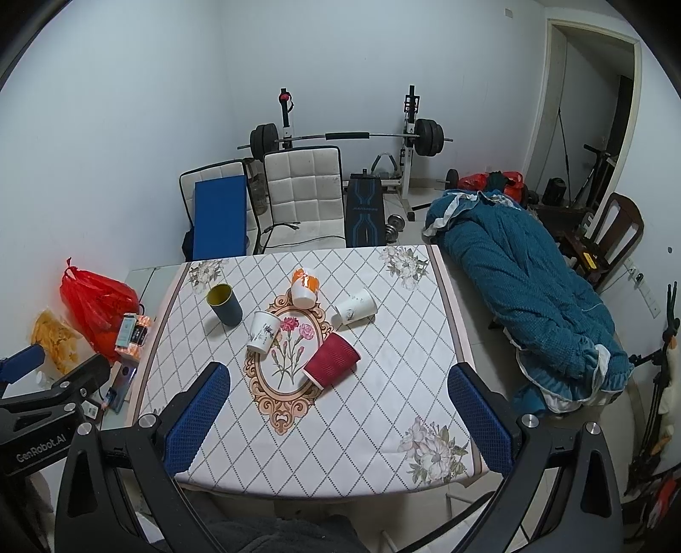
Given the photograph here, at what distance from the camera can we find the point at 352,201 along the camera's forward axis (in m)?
1.982

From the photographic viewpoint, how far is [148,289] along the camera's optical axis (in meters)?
0.774

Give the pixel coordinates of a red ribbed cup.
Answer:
(331, 360)

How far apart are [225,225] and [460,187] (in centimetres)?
205.6

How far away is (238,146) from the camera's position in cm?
196.6

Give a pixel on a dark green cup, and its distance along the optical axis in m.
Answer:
(224, 304), 0.590 m

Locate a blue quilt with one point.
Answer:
(528, 289)

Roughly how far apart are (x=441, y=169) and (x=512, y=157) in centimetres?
88.3

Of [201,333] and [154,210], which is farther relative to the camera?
[154,210]

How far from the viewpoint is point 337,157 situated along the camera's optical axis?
120.2cm

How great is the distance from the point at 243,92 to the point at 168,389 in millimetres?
2203

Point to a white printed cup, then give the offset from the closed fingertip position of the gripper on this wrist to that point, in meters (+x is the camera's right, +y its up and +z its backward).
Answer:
[264, 332], offset (-0.171, -0.063, -0.456)

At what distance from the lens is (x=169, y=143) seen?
3.327 ft

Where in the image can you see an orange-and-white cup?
[304,287]

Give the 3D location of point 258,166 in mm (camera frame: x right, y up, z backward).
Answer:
(-702, 1091, -2072)

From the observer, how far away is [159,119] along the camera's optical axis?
86.7cm

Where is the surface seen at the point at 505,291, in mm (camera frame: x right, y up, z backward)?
(846, -10, -1141)

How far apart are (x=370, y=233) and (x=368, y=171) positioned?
87.1 cm

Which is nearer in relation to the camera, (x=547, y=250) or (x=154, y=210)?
(x=154, y=210)

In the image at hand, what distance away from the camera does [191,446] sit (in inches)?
2.88

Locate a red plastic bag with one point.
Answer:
[96,306]

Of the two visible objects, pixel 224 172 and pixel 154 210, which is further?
pixel 224 172

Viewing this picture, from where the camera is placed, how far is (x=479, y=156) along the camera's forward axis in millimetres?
2141
